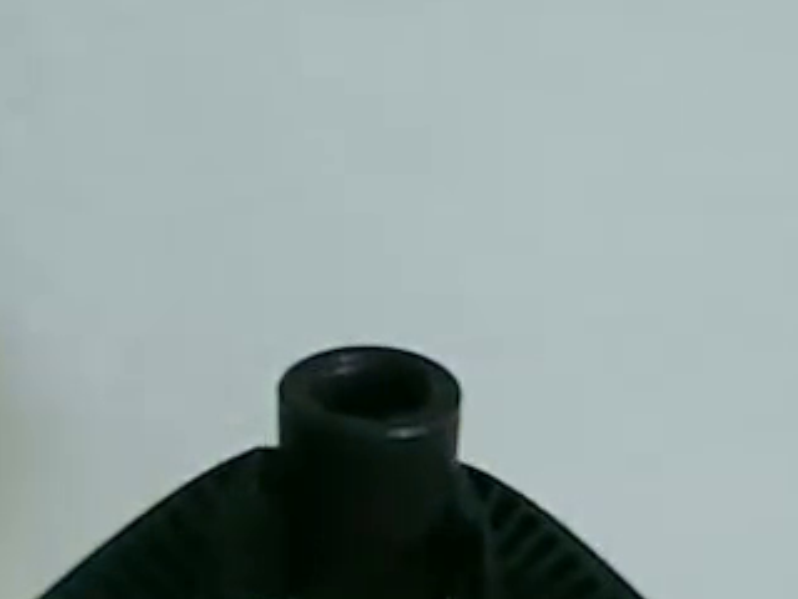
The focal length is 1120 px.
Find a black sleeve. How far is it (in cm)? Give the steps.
Pixel: (367, 482)
Opposite edges: (284, 534), (470, 521)
Apparent size = √((470 - 284)² + (534 - 521)²) = 186 px
Actual size ≈ 2.1 cm
Depth = focal length × actual size / apparent size = 1120 × 2.1 / 186 = 12.6 cm
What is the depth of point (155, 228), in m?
0.20
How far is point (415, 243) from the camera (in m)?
0.21
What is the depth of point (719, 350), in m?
0.23
